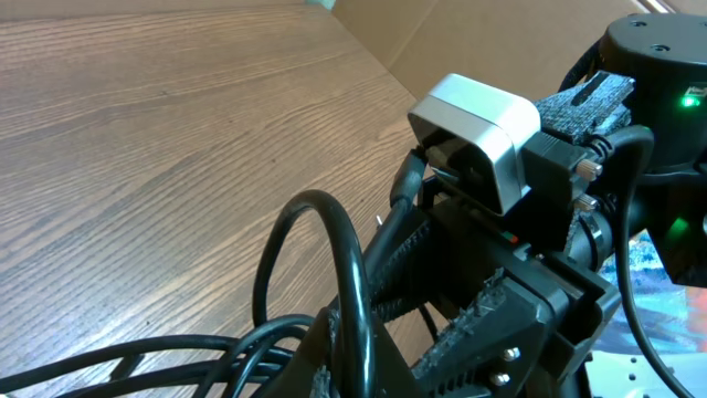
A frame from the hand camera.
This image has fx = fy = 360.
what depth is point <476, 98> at Maybe 124 mm.
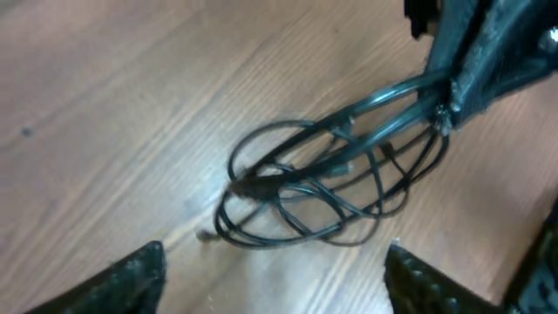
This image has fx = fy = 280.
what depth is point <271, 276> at Maybe 336 mm.
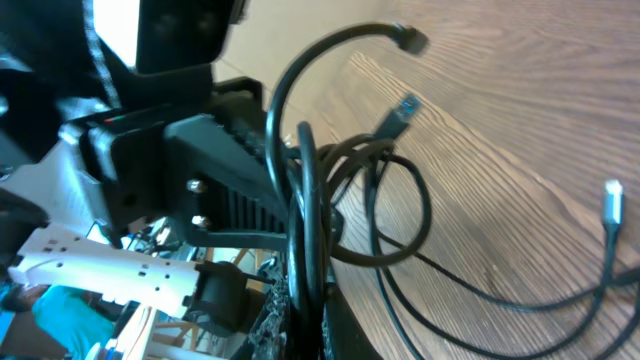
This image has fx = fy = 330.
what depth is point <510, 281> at Maybe 270 mm.
